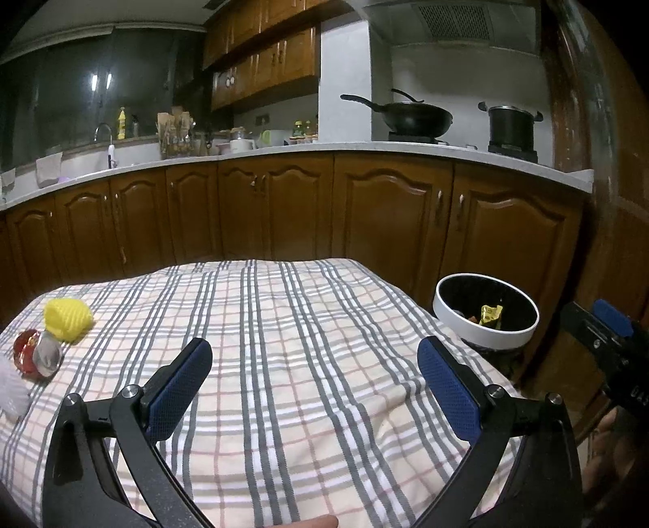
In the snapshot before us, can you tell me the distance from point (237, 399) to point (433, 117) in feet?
3.494

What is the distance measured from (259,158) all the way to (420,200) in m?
0.821

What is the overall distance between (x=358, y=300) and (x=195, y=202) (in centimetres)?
134.7

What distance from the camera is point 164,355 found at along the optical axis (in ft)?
0.846

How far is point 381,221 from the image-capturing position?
85.2 centimetres

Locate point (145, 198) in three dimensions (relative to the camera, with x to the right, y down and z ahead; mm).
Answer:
(-936, -386, 1139)

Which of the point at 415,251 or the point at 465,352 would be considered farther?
the point at 415,251

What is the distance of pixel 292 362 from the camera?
273mm

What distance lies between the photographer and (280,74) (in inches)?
47.92

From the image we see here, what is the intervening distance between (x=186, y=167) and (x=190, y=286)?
118.5cm

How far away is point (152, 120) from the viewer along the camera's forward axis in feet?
4.667

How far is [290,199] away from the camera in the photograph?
3.641 ft

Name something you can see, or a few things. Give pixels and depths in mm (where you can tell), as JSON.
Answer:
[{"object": "plaid-covered table", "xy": [292, 345], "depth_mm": 300}, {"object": "white-rimmed bin", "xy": [486, 313], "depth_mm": 381}, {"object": "pot", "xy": [511, 126]}, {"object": "wok", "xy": [413, 116], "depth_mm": 791}, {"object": "yellow foam net", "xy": [67, 319]}, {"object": "pale counter", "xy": [365, 148], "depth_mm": 780}]

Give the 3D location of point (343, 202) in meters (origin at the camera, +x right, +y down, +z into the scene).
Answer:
(0.118, -0.250, 0.934)

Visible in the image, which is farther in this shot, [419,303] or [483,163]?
[419,303]

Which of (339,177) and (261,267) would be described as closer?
(261,267)

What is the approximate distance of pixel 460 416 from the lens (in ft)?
0.206

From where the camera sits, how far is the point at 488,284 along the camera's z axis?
41.2cm
